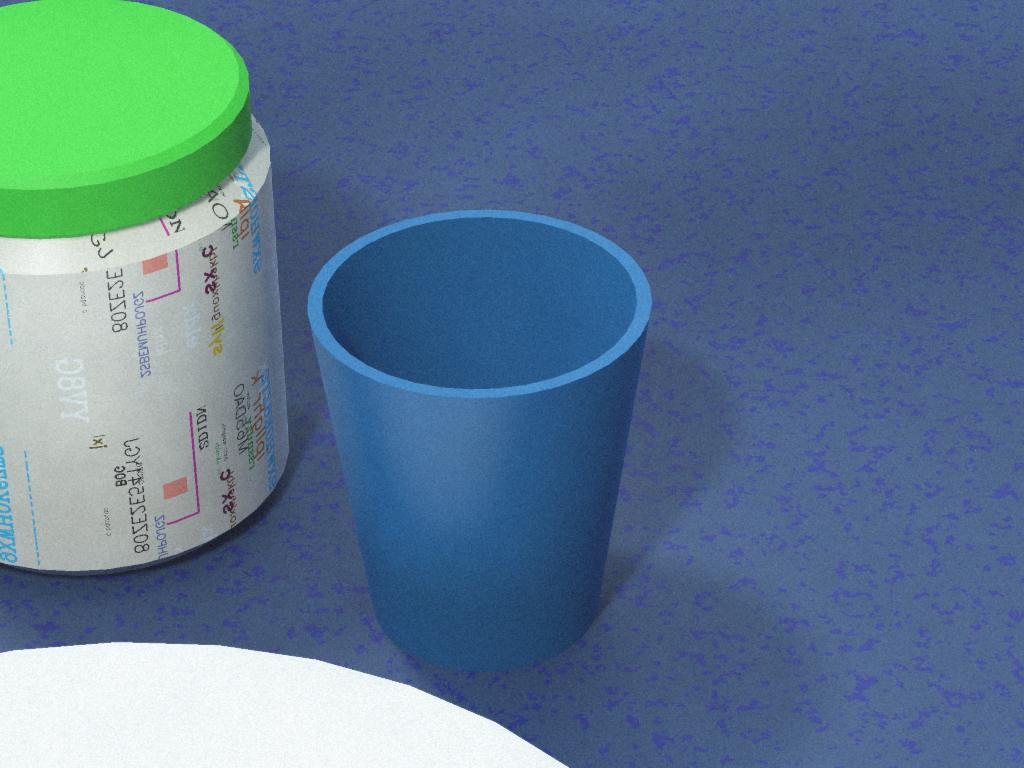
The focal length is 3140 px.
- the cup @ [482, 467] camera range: 61.9cm
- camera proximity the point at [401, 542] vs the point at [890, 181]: The point at [401, 542]
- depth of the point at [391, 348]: 66.7cm
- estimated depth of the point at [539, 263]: 66.3cm
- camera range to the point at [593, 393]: 61.7cm
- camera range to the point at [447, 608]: 64.8cm
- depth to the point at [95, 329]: 64.5cm
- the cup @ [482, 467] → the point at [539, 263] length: 6.2cm
